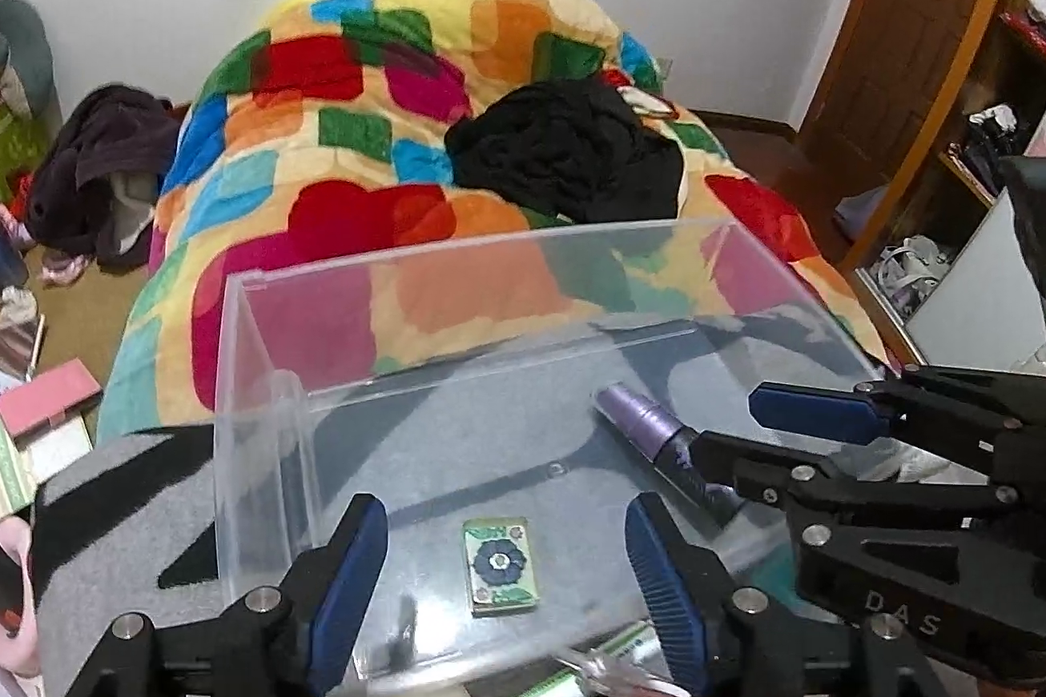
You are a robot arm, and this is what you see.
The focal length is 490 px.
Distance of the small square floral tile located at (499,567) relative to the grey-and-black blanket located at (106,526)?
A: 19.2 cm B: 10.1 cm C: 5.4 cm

A: 19.2 cm

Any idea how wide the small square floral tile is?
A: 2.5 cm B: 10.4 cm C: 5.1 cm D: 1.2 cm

A: 2.5 cm

